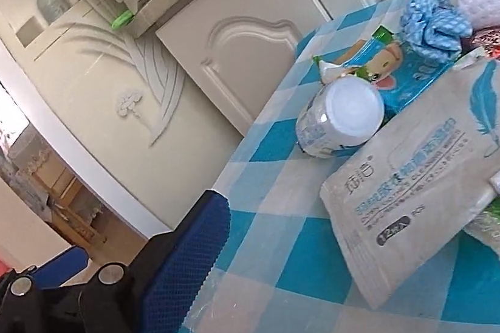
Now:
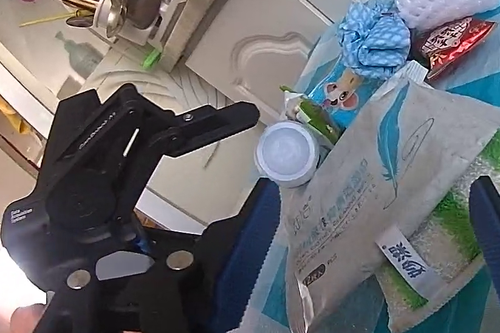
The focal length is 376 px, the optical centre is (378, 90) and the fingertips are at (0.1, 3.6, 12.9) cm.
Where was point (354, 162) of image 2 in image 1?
[436, 122]
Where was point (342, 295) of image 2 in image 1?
[441, 239]
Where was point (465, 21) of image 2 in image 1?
out of view
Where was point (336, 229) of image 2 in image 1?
[417, 183]
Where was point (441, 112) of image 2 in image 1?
out of view
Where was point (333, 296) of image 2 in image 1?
[427, 243]
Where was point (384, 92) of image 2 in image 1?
[464, 64]
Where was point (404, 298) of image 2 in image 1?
out of view
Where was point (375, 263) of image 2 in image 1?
[483, 204]
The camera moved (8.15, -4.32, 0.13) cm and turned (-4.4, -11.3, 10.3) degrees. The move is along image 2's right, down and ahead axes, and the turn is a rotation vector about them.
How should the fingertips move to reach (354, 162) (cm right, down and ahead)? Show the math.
Match in image 1: (436, 122)
Lens distortion: small
Corrected for the turn = (436, 122) rotated by (4.4, 11.3, -10.3) degrees = (517, 76)
Shift in x = 517 - 354 = 163 px
Pixels from centre = 517 - 378 = 139 px
Depth = (focal length × move right - pixels from centre × move ahead) / shift = (376 × 8.15 - 139 × 0.13) / 163 = (3064.4 - 18.07) / 163 = 3046.33 / 163 = 18.7 cm
Right of the camera = (x - centre x) × depth / focal length = (354 - 378) × 18.7 / 376 = -1.2 cm
Down from the camera = (y - centre y) × depth / focal length = (162 - 90) × 18.7 / 376 = 3.6 cm
From the fingertips = (right, down, depth) - fingertips = (-1.2, 3.6, 18.7) - (0.1, 3.6, 12.9) = (-1.3, 0.0, 5.8) cm
Between the fingers? no
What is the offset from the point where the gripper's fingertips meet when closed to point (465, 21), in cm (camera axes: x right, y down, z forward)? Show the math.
Match in image 1: out of view, so can't triangulate
Depth by eye ≈ 24.0 cm
Right of the camera ≈ 5.7 cm
Down from the camera ≈ -4.5 cm
From the fingertips = (right, down, depth) - fingertips = (5.7, -4.5, 24.0) - (0.1, 3.6, 12.9) = (5.6, -8.1, 11.1) cm
Between the fingers? no
